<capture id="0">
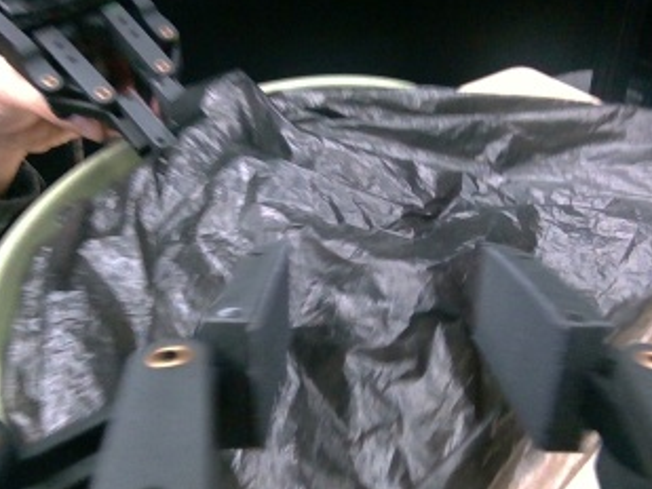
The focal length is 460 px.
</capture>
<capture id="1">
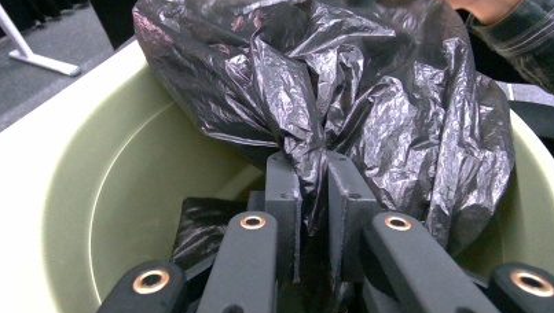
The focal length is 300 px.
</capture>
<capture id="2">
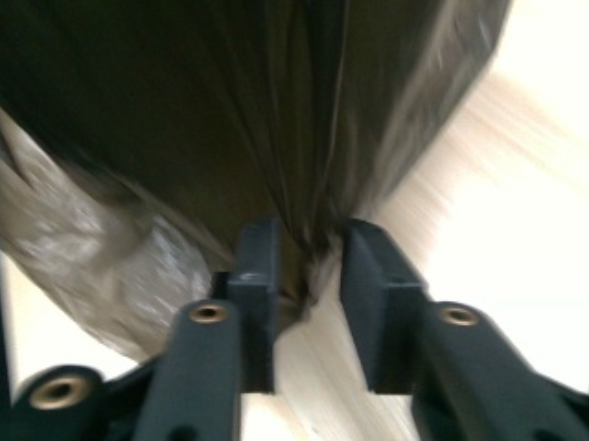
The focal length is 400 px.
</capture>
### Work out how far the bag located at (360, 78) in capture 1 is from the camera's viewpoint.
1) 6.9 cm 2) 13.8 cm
2

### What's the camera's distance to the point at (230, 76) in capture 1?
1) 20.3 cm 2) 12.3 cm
2

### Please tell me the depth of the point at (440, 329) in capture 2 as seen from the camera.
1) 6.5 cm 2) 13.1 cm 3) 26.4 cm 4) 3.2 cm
1

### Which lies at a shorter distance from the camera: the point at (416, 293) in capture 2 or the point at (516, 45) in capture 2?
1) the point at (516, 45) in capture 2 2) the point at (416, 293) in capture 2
2

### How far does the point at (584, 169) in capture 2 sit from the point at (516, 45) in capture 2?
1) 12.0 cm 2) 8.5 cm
1

